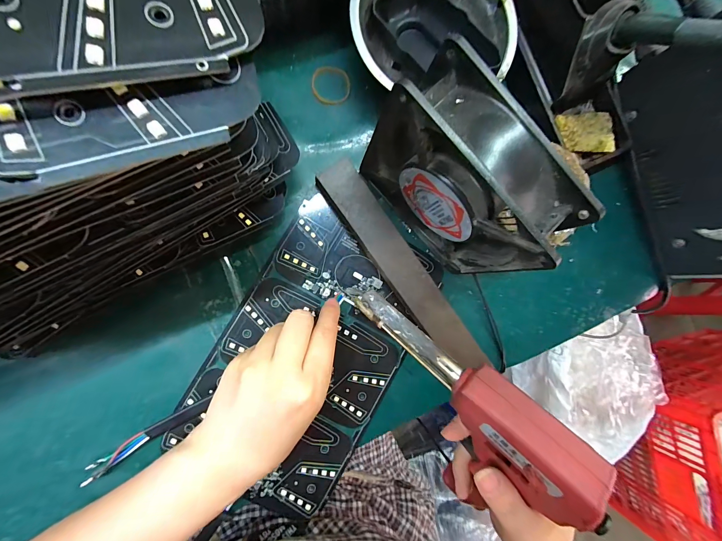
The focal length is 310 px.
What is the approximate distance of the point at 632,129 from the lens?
0.27 metres

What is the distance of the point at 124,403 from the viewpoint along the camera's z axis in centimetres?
22.8

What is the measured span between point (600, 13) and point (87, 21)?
29.3 cm

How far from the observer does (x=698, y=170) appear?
236 mm

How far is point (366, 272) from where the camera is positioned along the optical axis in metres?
0.26

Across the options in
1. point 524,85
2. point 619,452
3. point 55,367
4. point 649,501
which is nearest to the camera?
point 55,367

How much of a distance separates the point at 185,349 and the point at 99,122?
19.5 cm

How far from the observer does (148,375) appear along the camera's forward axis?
0.761 ft

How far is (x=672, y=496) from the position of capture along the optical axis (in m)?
0.83

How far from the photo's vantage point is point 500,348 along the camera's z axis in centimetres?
26.5

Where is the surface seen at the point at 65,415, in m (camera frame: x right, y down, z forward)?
(-0.210, 0.103, 0.219)

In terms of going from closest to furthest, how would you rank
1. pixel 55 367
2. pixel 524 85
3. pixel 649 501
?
pixel 55 367 < pixel 524 85 < pixel 649 501

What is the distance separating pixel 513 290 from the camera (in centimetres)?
27.7

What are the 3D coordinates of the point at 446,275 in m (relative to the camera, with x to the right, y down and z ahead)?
(0.074, 0.004, 0.266)

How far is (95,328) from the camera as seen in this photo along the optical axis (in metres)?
0.23

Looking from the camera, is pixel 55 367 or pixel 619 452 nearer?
pixel 55 367

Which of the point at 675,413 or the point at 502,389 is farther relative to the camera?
the point at 675,413

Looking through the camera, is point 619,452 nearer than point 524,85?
No

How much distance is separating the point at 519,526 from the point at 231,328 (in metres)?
0.23

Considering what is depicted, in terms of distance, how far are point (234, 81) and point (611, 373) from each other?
727 mm

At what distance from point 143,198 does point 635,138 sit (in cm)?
36.8

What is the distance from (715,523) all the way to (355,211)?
46.92 inches

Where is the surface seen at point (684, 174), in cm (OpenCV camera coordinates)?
(25.8, -7.7, 24.6)
